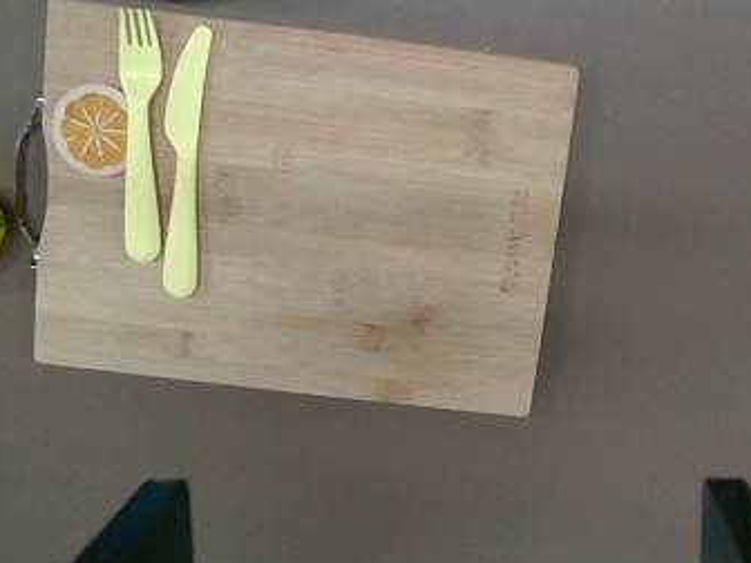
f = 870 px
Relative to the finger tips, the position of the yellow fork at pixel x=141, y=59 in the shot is higher.
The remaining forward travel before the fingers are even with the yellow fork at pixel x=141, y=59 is 373 mm.
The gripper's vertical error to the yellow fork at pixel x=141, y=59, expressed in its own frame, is 98 mm up.
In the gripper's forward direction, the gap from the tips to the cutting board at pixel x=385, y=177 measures 389 mm.
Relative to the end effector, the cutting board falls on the left.
